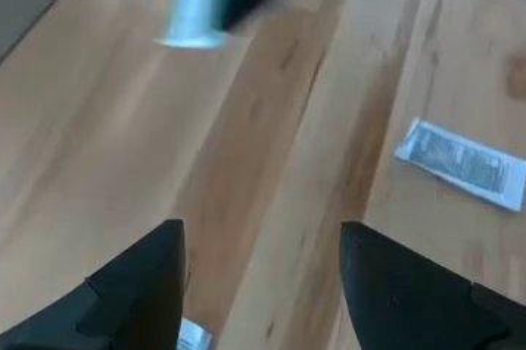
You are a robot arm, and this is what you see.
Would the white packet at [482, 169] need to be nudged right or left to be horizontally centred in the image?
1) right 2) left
2) left
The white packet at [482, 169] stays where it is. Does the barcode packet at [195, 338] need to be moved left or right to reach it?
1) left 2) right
2) right
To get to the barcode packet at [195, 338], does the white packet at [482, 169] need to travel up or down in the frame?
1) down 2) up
1) down
